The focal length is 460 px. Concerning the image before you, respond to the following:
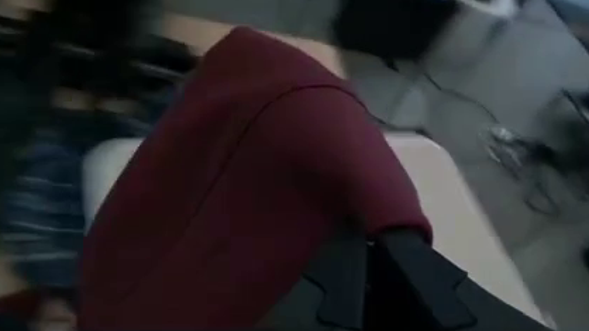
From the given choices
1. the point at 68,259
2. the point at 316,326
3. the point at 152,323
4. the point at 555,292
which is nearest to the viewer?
the point at 316,326

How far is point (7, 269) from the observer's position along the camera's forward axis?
0.442 metres

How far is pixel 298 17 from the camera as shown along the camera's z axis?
224.2cm

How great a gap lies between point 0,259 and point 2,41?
0.212 m

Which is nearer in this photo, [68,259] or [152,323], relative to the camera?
[152,323]

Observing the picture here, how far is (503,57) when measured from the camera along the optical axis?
275.5 centimetres

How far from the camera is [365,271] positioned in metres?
0.077

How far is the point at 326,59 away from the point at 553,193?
1808mm

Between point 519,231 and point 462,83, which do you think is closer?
point 519,231

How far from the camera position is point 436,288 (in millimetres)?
69

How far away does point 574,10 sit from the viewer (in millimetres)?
3587

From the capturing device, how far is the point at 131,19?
0.377m

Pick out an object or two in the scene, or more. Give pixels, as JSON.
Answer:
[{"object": "maroon garment", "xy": [278, 180]}]

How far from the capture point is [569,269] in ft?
6.112

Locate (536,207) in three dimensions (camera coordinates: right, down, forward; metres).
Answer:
(1.104, 0.193, 2.022)

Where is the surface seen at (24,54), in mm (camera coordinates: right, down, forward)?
(-201, -83, 351)

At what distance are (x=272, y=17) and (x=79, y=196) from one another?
6.308ft

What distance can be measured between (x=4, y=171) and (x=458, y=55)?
2.514 metres
